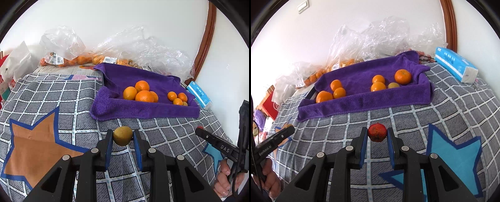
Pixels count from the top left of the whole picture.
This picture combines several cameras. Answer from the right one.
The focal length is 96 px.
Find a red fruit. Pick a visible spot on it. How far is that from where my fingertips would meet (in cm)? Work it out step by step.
Where the fingertips would meet: pixel (378, 132), depth ≈ 12.9 cm
Red fruit: pixel (377, 134), depth ≈ 10.6 cm
Ahead = object depth - fingertip depth = 10.6 - 12.9 = -2.3 cm
Right of the fingertips ≈ -0.1 cm
Down from the fingertips ≈ -0.3 cm
Total distance = √(ahead² + right² + down²) = √((-2.3)² + (-0.1)² + (-0.3)²) = 2.3 cm
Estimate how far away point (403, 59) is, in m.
0.293
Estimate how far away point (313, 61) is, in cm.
44.5
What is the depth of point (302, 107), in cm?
19.3
